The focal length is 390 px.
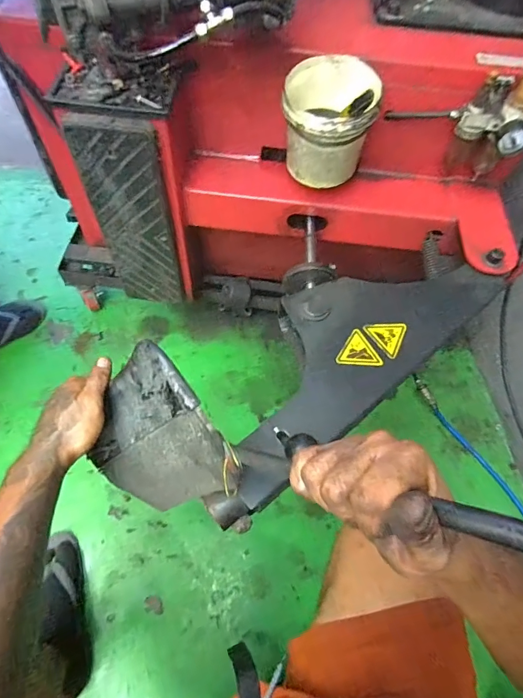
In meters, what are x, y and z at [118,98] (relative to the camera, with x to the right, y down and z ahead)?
(-0.189, -0.328, 0.513)

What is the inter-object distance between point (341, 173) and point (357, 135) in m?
0.067

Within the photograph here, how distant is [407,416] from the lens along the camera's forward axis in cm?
91.3

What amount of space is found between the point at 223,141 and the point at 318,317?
0.361 m

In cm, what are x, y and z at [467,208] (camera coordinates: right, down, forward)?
(33.4, -22.7, 65.0)

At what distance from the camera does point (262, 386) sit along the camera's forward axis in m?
0.938

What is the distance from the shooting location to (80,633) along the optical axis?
68.4cm

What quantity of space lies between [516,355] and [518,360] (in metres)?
0.010

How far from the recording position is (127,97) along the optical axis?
1.690 ft

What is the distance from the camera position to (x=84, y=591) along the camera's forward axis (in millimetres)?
726

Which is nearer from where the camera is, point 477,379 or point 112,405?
point 112,405

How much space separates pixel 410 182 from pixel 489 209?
13.6cm

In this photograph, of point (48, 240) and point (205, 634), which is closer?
point (205, 634)

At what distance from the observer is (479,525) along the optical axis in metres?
0.193

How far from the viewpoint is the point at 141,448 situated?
1.480 ft

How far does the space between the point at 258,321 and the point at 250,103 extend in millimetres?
485

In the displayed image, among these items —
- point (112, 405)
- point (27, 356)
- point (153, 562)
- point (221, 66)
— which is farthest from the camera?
point (27, 356)

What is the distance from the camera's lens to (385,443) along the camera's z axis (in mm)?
245

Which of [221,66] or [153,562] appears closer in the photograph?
[221,66]

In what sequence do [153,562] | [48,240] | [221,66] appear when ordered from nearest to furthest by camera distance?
[221,66] → [153,562] → [48,240]

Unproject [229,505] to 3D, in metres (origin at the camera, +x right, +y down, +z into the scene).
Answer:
(-0.035, 0.171, 0.425)

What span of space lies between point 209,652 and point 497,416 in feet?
2.561

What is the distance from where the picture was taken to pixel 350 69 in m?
0.531
